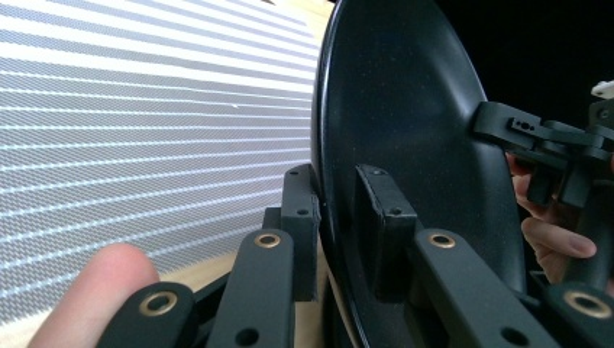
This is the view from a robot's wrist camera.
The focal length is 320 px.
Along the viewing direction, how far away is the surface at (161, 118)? I'd estimate 235 millimeters.
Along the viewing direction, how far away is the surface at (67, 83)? I'd estimate 203 millimeters.
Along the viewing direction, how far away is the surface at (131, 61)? I'd estimate 241 millimeters.
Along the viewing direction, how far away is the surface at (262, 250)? I'd estimate 67 millimeters.
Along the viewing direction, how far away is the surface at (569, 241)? I'd estimate 214 millimeters.
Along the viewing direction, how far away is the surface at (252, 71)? I'd estimate 329 millimeters.
